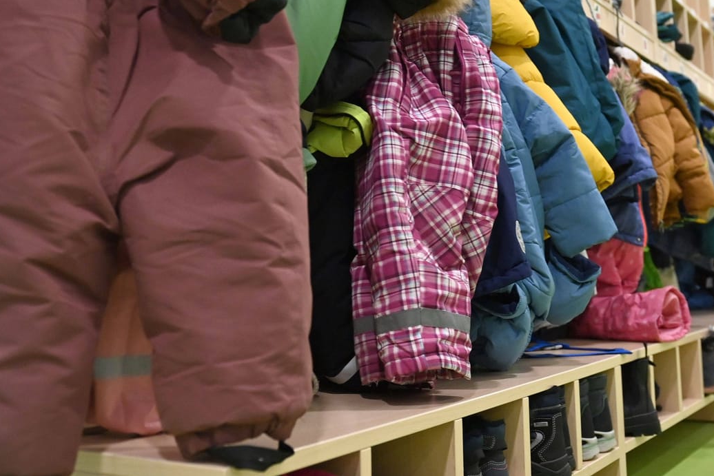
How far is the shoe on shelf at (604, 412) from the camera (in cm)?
191.8
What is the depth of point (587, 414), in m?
1.844
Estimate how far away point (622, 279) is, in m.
2.395
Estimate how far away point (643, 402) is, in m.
2.115
